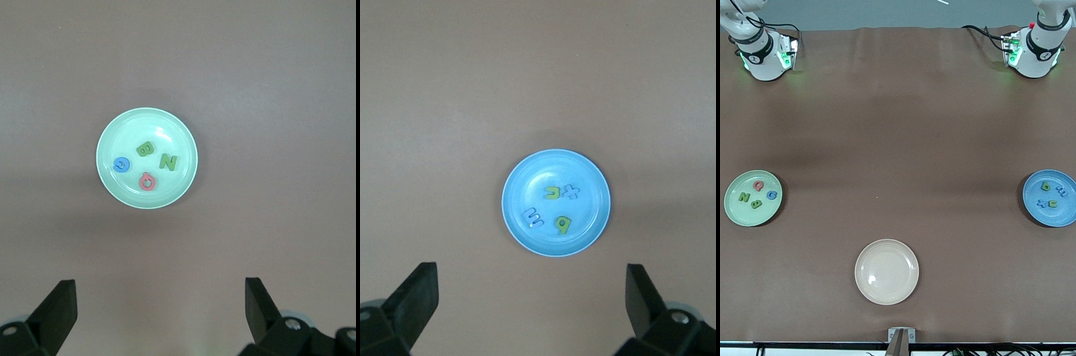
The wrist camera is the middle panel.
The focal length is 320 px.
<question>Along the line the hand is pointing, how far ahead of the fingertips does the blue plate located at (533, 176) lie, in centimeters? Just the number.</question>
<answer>44.4</answer>
